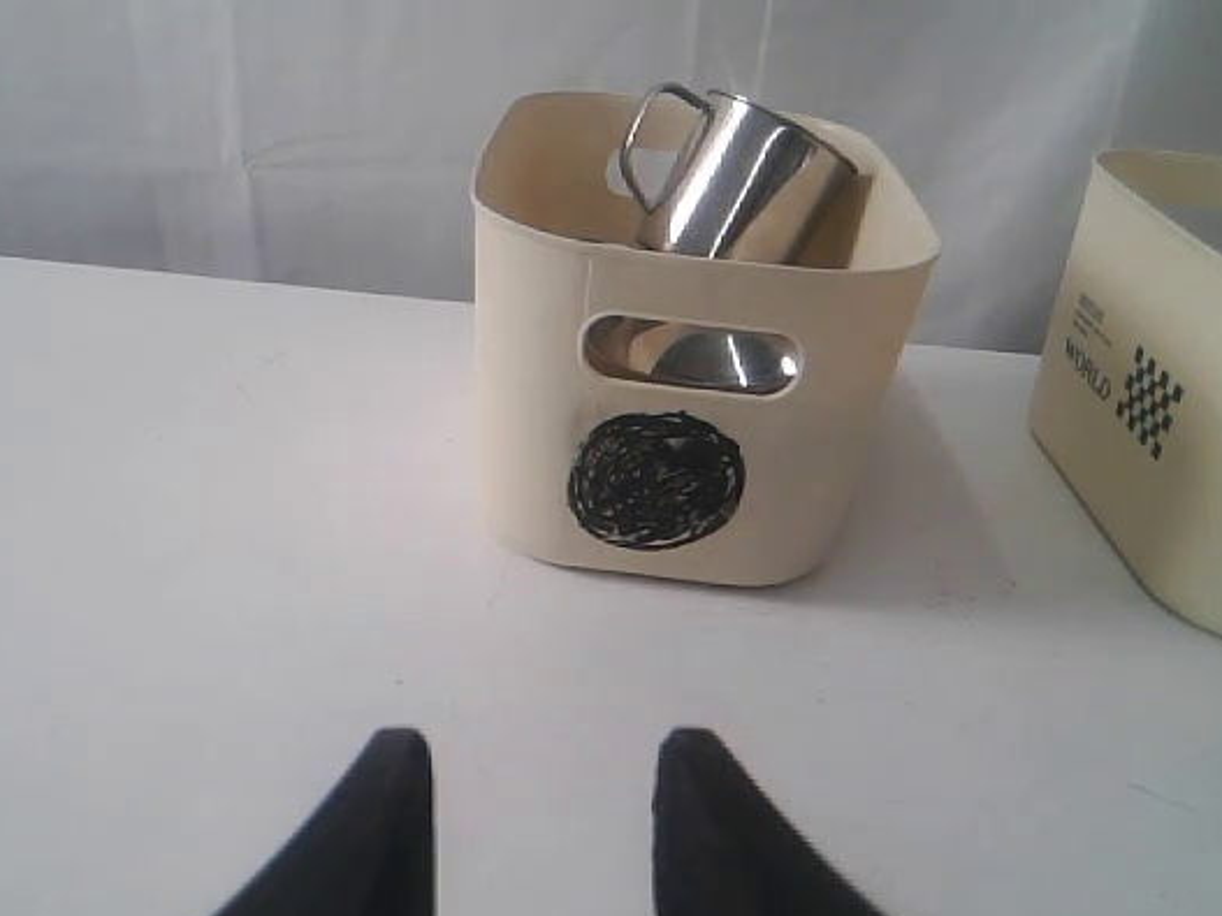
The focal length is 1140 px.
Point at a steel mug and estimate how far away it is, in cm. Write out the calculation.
Location: (752, 184)
Edge pixels: (624, 140), (814, 227)
Span in the image = √((814 - 624)² + (227 - 140)²) = 209 px
Actual span ≈ 10.6 cm
Distance from the camera = focal length × actual span / span in the image = 1140 × 10.6 / 209 = 57.8 cm
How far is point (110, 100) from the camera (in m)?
0.721
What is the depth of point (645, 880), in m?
0.340
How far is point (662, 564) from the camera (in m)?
0.462
